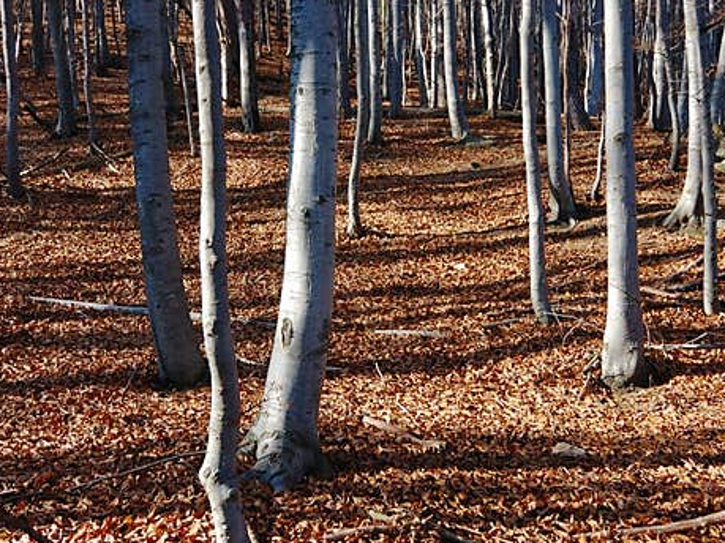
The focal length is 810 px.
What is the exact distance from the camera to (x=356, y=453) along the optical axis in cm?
577

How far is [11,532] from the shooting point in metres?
4.44

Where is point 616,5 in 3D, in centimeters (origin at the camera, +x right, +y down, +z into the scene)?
(235, -246, 741)

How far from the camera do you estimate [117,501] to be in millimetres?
4899

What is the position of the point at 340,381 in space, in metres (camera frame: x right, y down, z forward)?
(-0.21, 1.08, 7.92)

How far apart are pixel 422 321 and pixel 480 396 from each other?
7.50 ft

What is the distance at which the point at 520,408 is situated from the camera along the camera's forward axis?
726 cm

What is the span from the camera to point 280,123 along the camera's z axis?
1907 centimetres

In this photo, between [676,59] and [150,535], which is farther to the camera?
[676,59]

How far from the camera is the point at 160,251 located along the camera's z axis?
22.9 ft

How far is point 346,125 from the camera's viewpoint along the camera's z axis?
65.7ft

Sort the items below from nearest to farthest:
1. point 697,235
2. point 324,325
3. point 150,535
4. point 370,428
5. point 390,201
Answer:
point 150,535
point 324,325
point 370,428
point 697,235
point 390,201

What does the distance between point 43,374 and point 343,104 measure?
15.9 m

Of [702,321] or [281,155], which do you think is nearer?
[702,321]

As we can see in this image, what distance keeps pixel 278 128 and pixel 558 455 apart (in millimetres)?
13793

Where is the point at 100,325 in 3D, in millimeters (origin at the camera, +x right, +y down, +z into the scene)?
(-2912, 608, 9057)

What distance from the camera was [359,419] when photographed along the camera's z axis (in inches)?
263

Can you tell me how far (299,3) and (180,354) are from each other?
3.50 metres

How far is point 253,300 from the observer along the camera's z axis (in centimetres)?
1024

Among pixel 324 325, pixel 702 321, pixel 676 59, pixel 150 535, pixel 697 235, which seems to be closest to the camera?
pixel 150 535

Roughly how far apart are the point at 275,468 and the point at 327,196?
174 cm

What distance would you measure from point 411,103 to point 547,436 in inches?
798

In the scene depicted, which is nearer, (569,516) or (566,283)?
(569,516)
